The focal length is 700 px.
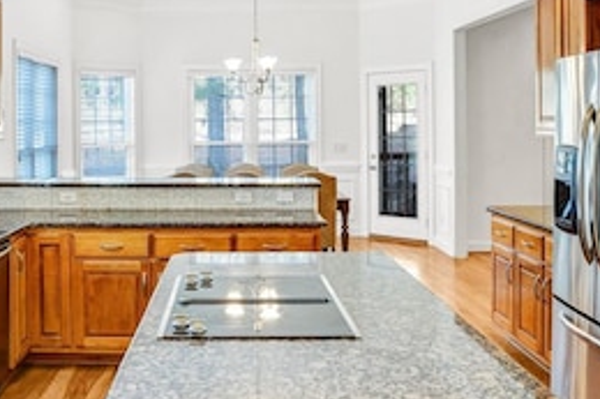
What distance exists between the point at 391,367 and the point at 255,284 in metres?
0.79

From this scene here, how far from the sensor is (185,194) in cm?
446

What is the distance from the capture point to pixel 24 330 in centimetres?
390

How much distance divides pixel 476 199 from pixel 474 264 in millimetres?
866

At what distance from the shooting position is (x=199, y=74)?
802 centimetres

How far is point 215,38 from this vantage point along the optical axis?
8.01 meters

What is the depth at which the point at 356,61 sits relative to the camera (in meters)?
8.28

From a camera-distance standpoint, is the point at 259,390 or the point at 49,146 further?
the point at 49,146

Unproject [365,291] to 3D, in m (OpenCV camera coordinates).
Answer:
(0.20, 0.28, 2.33)

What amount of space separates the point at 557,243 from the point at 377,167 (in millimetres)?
4996

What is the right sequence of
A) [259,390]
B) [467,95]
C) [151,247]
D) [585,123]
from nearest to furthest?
[259,390] < [585,123] < [151,247] < [467,95]

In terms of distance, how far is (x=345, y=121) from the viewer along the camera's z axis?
8326mm

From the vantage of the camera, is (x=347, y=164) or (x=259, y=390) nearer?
(x=259, y=390)

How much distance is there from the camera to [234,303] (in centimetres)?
212

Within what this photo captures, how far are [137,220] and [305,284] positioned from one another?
205 cm

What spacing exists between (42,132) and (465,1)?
13.9ft

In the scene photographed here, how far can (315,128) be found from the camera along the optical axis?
27.2ft

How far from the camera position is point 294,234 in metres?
4.08

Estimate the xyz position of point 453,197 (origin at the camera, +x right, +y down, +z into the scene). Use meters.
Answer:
(1.52, -0.06, 7.38)

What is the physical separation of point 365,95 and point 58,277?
16.7 feet

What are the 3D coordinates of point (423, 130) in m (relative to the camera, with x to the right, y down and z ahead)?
(1.33, -0.80, 7.90)

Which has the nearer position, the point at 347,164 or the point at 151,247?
the point at 151,247

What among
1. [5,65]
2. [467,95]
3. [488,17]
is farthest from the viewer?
[467,95]
